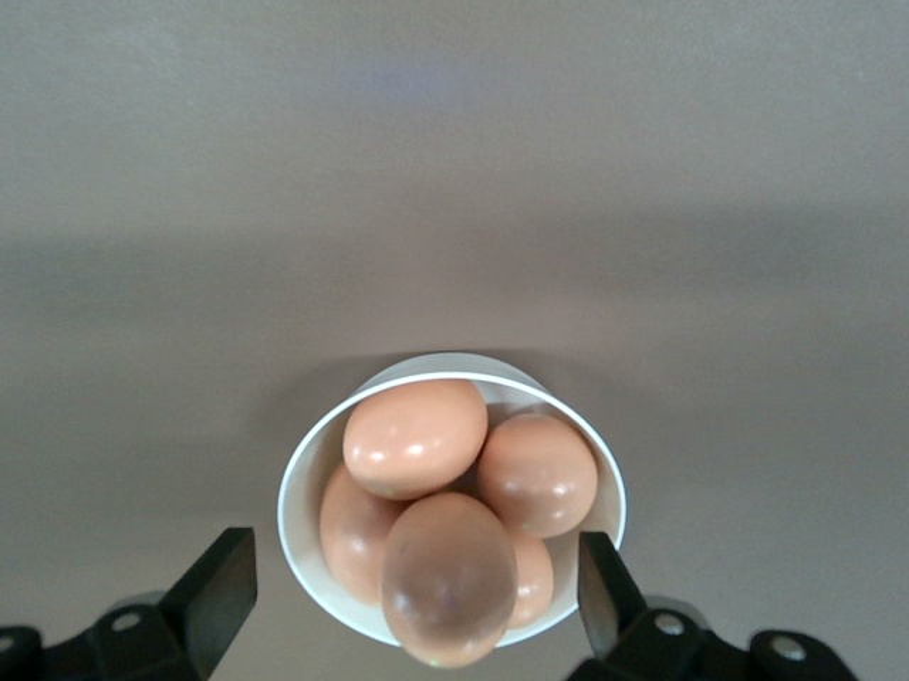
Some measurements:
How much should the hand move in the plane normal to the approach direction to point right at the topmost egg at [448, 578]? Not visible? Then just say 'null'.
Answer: 8 millimeters to the right / 7 millimeters down.
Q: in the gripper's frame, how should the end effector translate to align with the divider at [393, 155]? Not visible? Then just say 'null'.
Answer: null
